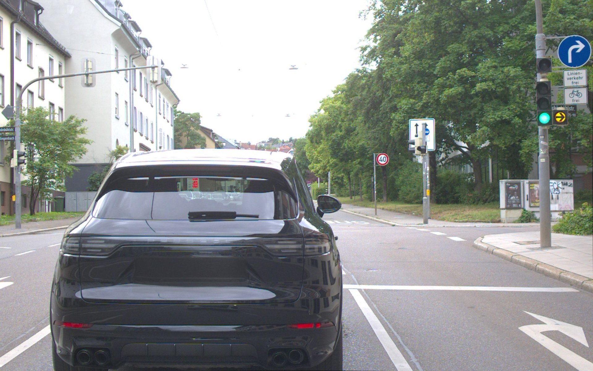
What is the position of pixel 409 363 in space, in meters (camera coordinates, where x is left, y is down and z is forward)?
(-0.92, 1.44, 8.49)

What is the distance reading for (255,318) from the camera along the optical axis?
20.9 ft

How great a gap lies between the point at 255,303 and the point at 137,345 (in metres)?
0.75

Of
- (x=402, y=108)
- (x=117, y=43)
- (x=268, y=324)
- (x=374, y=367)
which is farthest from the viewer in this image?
(x=117, y=43)

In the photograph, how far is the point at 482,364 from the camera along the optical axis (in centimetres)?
848

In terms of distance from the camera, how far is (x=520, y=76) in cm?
4009

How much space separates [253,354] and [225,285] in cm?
45

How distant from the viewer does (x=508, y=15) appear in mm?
43533

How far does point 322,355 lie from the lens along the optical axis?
21.4 feet

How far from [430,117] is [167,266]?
3576cm

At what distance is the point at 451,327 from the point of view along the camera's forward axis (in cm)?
1043

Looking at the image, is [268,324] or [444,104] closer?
[268,324]

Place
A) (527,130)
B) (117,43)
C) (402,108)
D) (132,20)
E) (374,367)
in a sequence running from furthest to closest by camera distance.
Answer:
(132,20) → (117,43) → (402,108) → (527,130) → (374,367)

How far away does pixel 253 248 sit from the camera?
6456 mm

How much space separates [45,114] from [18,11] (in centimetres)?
610

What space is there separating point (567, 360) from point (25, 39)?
51.4m

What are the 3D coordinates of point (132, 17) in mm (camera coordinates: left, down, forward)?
(11414, -11460, 74418)

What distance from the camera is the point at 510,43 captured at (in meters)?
47.4

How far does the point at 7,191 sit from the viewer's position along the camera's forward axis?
44809mm

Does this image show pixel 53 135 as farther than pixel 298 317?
Yes

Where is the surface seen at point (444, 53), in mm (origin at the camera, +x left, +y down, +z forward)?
(-6211, -5249, 43844)

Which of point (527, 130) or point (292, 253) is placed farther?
point (527, 130)

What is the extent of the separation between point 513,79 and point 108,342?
35.4 m
